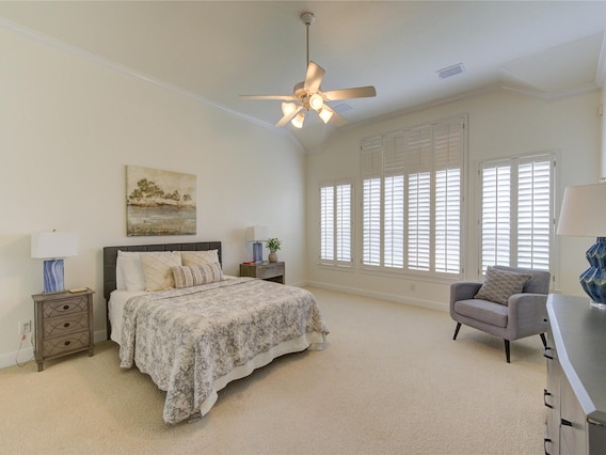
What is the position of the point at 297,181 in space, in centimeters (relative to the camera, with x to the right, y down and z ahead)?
(-13, -102, 620)

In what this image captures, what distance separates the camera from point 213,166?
4.64 m

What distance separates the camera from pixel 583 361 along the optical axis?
928 mm

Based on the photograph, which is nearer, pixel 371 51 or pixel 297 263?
pixel 371 51

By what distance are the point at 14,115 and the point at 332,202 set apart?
4.72m

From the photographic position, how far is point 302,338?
3.06 meters

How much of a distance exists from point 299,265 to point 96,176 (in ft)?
13.0

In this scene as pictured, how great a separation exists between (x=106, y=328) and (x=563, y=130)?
6237mm

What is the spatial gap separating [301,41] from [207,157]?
2334mm

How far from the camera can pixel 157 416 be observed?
2.11 metres

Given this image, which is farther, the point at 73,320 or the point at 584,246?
the point at 584,246

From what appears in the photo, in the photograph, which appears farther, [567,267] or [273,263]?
[273,263]

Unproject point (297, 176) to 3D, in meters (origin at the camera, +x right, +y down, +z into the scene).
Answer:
(-0.13, -1.11, 6.19)

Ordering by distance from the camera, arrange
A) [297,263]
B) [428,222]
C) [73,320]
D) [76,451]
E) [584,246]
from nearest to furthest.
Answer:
[76,451], [73,320], [584,246], [428,222], [297,263]

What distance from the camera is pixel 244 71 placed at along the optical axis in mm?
3592

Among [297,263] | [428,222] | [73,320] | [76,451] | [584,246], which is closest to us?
[76,451]

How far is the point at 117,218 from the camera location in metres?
3.60

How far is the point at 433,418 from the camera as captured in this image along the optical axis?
2055 millimetres

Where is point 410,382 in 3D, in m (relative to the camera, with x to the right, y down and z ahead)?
(0.95, 1.38, 2.51)

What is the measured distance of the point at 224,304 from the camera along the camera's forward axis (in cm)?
275

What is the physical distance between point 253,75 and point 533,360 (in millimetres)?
4569

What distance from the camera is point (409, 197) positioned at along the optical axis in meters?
4.82

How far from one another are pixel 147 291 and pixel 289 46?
3.16m
